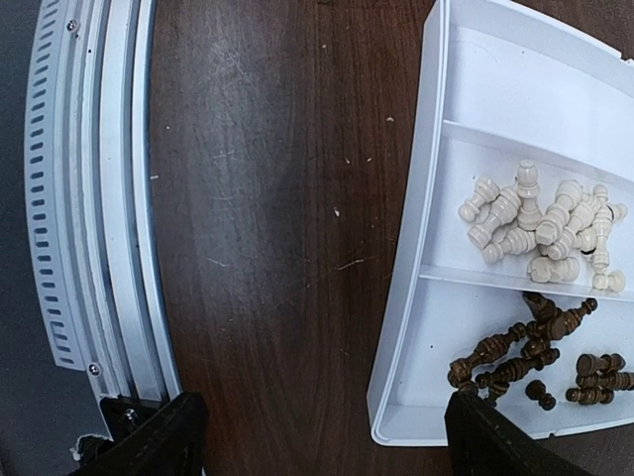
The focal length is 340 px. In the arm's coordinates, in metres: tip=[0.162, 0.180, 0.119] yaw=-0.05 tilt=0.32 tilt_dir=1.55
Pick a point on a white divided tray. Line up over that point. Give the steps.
White divided tray: at (518, 86)
Where the gripper would land: (328, 307)
Offset right in the picture ≈ 0.128 m
Offset up in the picture ≈ 0.141 m
Picture right, in the arm's axes = (cos(yaw), sin(yaw)) = (cos(-0.05), sin(-0.05)) = (0.999, -0.050)
Picture up, in the arm's axes = (-sin(yaw), cos(yaw)) = (0.050, 0.999)
Move = offset right * picture right + offset up * picture up = 0.128 * (0.999, -0.050) + 0.141 * (0.050, 0.999) = (0.135, 0.134) m
New position = tip + move = (0.162, 0.180) + (0.135, 0.134) = (0.297, 0.314) m
Distance to move = sqrt(0.135^2 + 0.134^2) = 0.190 m
Lined up before moving (within 0.02 m)? 0.190 >= 0.02, so no
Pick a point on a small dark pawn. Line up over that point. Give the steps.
Small dark pawn: at (536, 389)
Where the gripper would land: (328, 307)
Offset right in the picture ≈ 0.157 m
Offset up in the picture ≈ -0.074 m
Picture right, in the arm's axes = (cos(yaw), sin(yaw)) = (cos(-0.05), sin(-0.05)) = (0.999, -0.050)
Picture up, in the arm's axes = (-sin(yaw), cos(yaw)) = (0.050, 0.999)
Move = offset right * picture right + offset up * picture up = 0.157 * (0.999, -0.050) + (-0.074) * (0.050, 0.999) = (0.153, -0.082) m
New position = tip + move = (0.162, 0.180) + (0.153, -0.082) = (0.315, 0.098) m
Distance to move = sqrt(0.153^2 + (-0.082)^2) = 0.174 m
Lined up before moving (within 0.02 m)? 0.174 >= 0.02, so no
